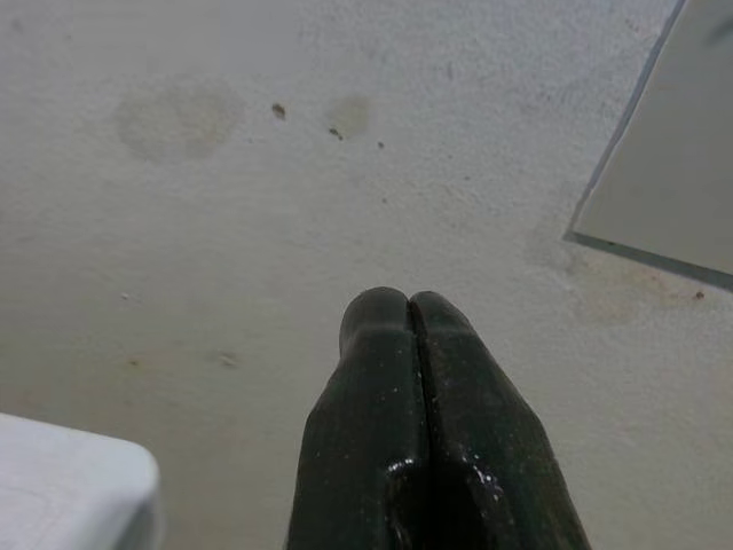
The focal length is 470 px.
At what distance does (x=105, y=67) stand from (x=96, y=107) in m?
0.024

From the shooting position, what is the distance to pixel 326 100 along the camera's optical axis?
254 millimetres

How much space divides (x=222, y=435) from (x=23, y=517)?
0.186m

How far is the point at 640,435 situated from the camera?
33.0cm

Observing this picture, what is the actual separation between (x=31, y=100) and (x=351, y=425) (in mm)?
308

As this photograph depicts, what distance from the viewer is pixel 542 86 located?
24.1 cm

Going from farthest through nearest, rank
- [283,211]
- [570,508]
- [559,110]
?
[283,211], [559,110], [570,508]

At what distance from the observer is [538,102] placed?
9.62 inches

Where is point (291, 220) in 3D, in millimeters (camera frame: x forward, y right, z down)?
(285, -48, -33)

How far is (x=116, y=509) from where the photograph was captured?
196 millimetres

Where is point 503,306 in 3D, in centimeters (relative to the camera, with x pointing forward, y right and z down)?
(29.6, 8.5, 2.0)

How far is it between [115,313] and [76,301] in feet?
0.093

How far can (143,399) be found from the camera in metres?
0.359

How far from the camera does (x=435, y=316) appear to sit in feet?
0.272

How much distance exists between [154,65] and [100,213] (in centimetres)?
10.1

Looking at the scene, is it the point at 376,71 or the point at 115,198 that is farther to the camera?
the point at 115,198

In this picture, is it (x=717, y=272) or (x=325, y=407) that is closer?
(x=325, y=407)

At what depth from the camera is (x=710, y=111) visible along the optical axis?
0.236 meters

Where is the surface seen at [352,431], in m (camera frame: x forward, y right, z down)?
(0.061, -0.002, 0.020)

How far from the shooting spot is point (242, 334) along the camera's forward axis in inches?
12.76

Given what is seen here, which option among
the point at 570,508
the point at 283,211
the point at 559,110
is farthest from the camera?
the point at 283,211

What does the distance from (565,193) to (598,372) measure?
13.0cm

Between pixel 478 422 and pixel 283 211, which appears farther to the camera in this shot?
pixel 283 211
